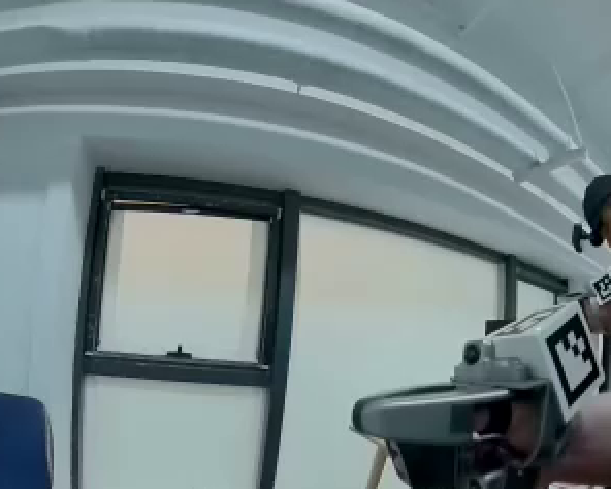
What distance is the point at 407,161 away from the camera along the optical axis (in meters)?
1.657

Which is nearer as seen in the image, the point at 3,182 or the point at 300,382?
the point at 3,182

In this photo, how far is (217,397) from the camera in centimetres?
126.4

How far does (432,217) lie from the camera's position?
1870 millimetres

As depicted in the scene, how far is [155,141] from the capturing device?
1165 mm

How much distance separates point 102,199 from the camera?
1256mm

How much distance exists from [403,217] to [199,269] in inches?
46.73

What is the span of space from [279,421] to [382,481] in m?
0.791

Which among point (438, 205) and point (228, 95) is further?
point (438, 205)

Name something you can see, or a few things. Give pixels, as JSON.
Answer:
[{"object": "dark-framed window", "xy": [180, 360]}]

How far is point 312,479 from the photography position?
1332 millimetres

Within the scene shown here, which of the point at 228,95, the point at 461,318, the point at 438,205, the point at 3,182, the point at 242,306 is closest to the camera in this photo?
the point at 3,182

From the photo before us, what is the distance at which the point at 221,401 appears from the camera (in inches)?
49.86

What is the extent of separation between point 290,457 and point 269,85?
1.672 metres

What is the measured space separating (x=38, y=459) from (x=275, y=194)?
1.490m

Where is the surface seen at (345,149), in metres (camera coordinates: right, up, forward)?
(0.189, 0.432, 1.516)

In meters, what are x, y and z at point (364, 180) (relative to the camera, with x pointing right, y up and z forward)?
(0.271, 0.294, 1.534)

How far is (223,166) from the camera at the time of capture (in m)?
1.390
